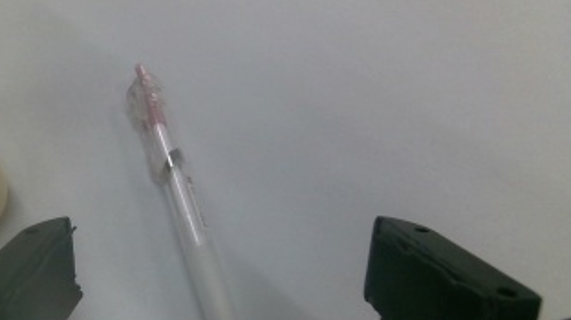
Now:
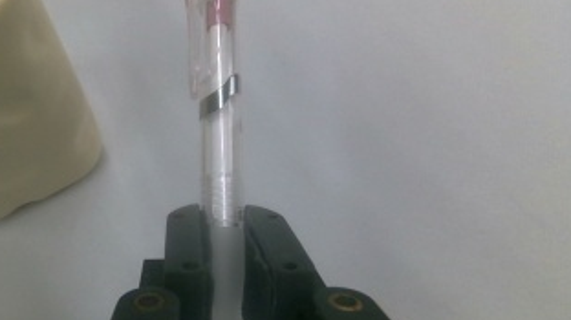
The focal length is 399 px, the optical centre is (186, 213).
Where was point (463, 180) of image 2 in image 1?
[437, 160]
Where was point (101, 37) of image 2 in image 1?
[0, 71]
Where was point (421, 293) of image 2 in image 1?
hidden
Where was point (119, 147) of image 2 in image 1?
[32, 188]
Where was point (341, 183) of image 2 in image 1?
[303, 187]
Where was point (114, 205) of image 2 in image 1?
hidden
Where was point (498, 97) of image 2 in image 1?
[447, 71]
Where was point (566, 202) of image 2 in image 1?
[551, 166]
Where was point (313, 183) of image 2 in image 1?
[272, 192]
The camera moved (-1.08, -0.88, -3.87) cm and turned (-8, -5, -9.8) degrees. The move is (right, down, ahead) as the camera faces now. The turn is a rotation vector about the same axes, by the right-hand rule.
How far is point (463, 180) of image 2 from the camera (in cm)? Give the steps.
Same point in image 1: (437, 160)
Lens distortion: small
Corrected for the turn = (437, 160) rotated by (8, 5, 9.8) degrees = (506, 148)
Parallax in x = 506 - 463 = 43 px
Pixels from centre = 506 - 186 = 320 px
Depth = (focal length * move right - pixels from centre * move ahead) / parallax = (399 * (-1.08) - 320 * (-3.87)) / 43 = (-430.92 - (-1238.4)) / 43 = 807.48 / 43 = 18.8 cm
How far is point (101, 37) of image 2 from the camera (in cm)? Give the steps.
Same point in image 1: (0, 71)
Lens distortion: small
Corrected for the turn = (0, 71) rotated by (8, 5, 9.8) degrees = (62, -17)
Parallax in y = -17 - 37 = -54 px
Pixels from centre = -17 - 213 = -230 px
Depth = (focal length * move down - pixels from centre * move ahead) / parallax = (399 * (-0.88) - (-230) * (-3.87)) / (-54) = (-351.12 - 890.1) / (-54) = -1241.22 / (-54) = 23.0 cm
